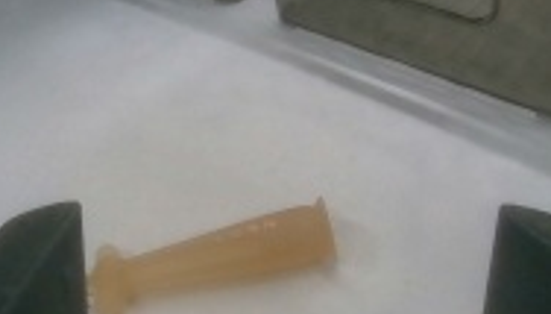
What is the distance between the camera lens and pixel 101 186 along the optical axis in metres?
0.25

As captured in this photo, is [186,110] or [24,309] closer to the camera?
[24,309]

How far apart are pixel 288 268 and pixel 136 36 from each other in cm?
17.9

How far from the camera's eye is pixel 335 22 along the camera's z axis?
0.29m

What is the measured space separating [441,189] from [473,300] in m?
0.05

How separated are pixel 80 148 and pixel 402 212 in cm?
13.9

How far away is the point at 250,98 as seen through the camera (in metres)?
0.28

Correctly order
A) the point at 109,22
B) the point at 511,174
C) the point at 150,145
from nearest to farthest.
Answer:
the point at 511,174 < the point at 150,145 < the point at 109,22

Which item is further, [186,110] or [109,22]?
[109,22]

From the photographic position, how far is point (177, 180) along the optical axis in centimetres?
24.5

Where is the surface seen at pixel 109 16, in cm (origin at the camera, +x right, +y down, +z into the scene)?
(-9.3, -7.8, 35.5)

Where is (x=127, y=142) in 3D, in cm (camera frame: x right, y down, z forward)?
(-6.3, -0.6, 26.8)

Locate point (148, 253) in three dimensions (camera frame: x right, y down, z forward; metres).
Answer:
(-0.043, 0.032, 0.208)

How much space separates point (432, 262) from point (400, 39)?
104 millimetres

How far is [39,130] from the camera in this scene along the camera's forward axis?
0.933ft

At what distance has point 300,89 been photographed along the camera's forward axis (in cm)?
27.6

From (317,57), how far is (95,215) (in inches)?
4.80

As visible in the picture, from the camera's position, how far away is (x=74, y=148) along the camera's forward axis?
0.887 feet

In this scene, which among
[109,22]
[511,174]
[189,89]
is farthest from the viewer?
[109,22]

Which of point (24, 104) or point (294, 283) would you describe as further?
point (24, 104)

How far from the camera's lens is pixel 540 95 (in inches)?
9.20

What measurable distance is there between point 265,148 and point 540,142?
0.324ft

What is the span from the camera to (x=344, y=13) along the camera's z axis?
28.0 centimetres
